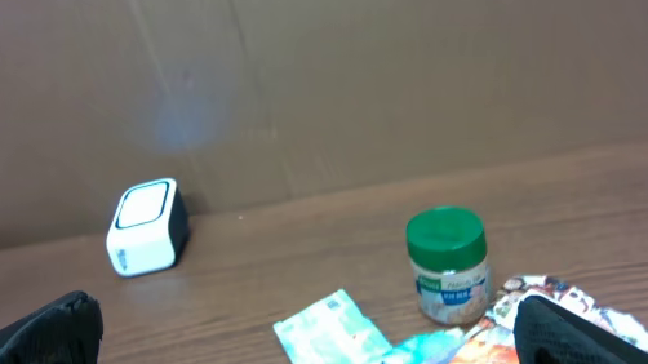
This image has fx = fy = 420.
Compare point 213,300 with point 301,145: which one is closer to the camera? Answer in a sentence. Answer: Comparing point 213,300 with point 301,145, the nearer to the camera is point 213,300.
I'm trying to figure out if point 17,87 or point 109,313 is closer to the camera. Which? Answer in a sentence. Answer: The nearer to the camera, of point 17,87 and point 109,313, is point 109,313.
camera to point 558,297 distance pls
Report lengths in inches. Answer in a sentence. Answer: The range from the camera to point 558,297 is 13.2 in.
Camera distance of point 114,223? Report lengths in inches. Answer in a sentence. Answer: Seen from the camera, point 114,223 lies at a depth of 23.0 in.
